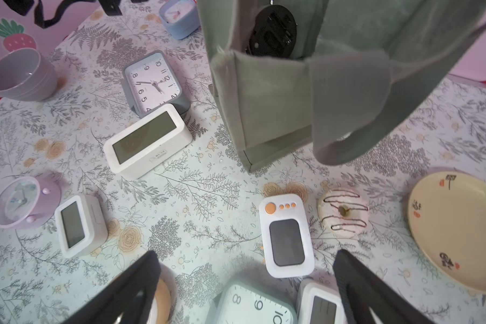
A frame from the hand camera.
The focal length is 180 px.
If the end effector travels 20 centimeters straight along where it's pointed, does it stop short of the plate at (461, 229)? True or false? Answer: False.
left/right distance from the fingertips to the orange-button alarm clock Answer: 5.4 centimeters to the right.
How far are the pincers' tips from the doughnut? Answer: 22.7 centimeters.
If the gripper moves 6 centimeters in the direction it points, is it still short of the orange-button alarm clock, or not? True or false? Answer: True.
State whether the plate appears left or right of the gripper. Answer: Right.
